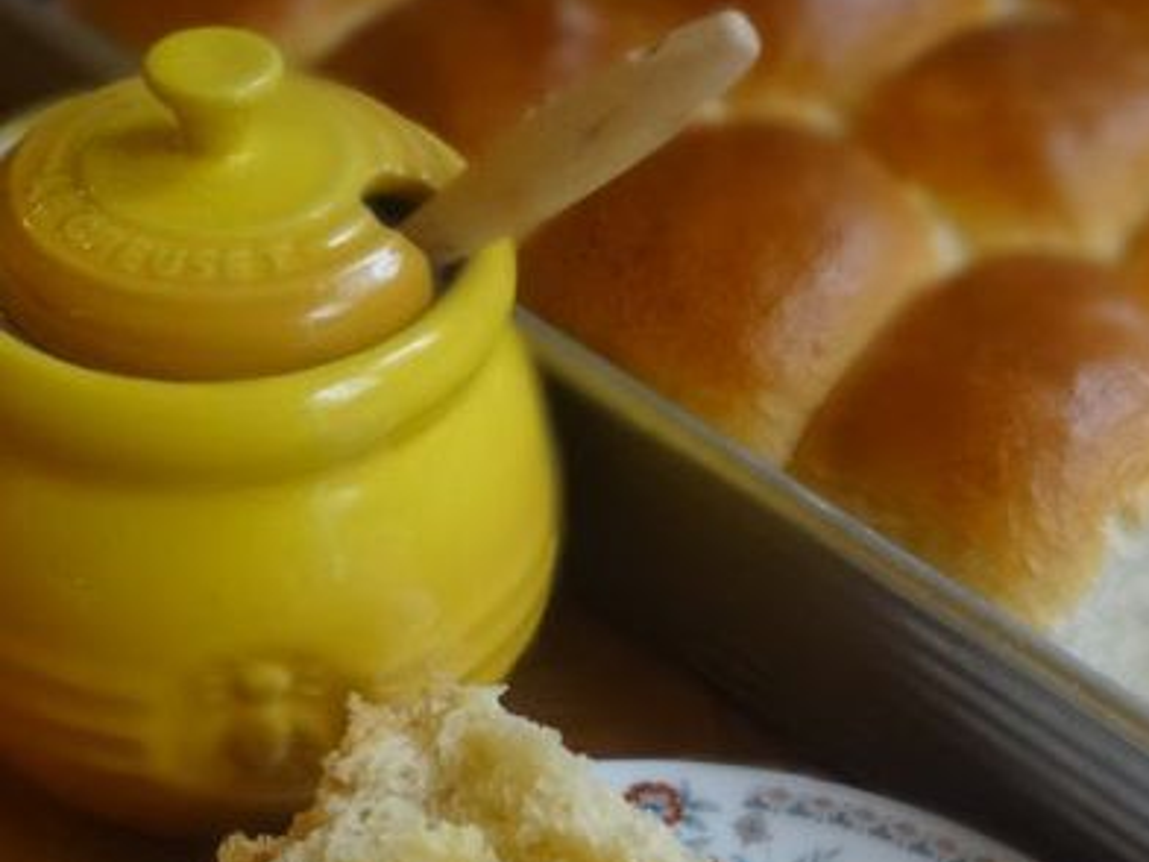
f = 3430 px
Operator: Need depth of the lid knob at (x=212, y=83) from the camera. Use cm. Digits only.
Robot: 45.3
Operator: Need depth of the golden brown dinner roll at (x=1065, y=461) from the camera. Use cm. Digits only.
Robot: 52.2
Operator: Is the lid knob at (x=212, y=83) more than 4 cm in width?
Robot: nope
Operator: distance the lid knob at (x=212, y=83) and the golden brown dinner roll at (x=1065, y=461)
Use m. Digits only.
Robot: 0.145
